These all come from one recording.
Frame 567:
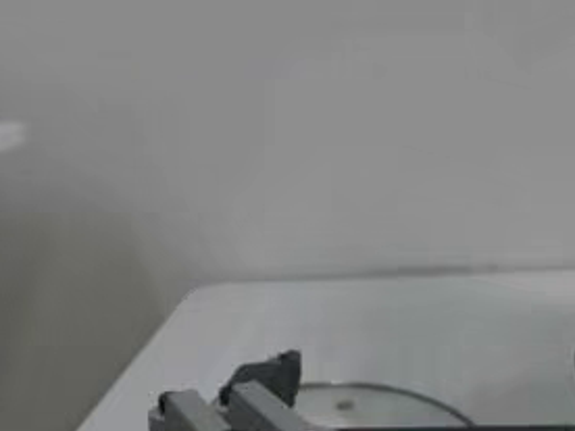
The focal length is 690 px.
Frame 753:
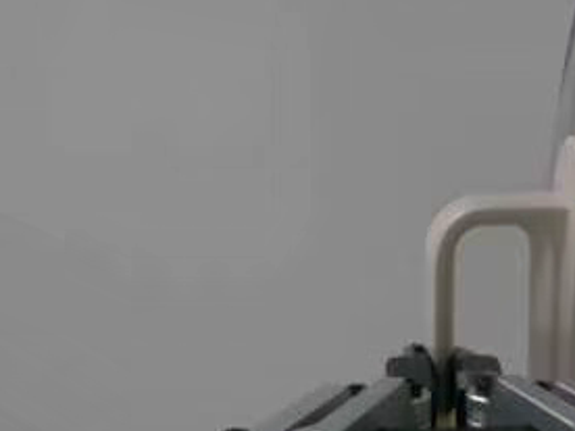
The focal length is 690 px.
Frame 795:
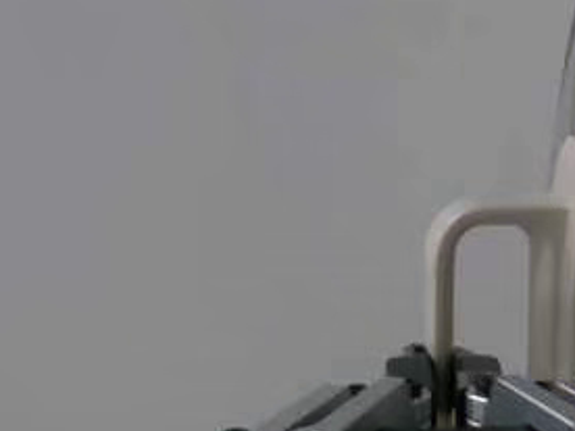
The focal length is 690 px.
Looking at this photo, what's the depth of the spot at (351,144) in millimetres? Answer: 545 millimeters
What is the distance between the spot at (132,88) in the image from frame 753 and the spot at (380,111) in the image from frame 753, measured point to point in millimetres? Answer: 203 millimeters
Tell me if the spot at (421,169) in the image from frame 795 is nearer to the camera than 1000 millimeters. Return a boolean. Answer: True
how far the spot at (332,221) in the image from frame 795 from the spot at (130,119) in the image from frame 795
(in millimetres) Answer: 180 millimeters
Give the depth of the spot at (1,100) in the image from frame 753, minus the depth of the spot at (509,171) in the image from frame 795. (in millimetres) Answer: 85 millimeters
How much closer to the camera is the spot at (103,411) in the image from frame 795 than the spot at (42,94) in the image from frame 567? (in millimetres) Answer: 186 millimeters
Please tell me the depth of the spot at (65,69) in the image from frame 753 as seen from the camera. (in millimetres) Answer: 592 millimeters
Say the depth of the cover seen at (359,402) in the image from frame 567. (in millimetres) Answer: 532 millimeters
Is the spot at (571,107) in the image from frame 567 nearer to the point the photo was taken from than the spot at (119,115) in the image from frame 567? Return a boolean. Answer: True
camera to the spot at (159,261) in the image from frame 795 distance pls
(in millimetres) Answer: 570 millimeters
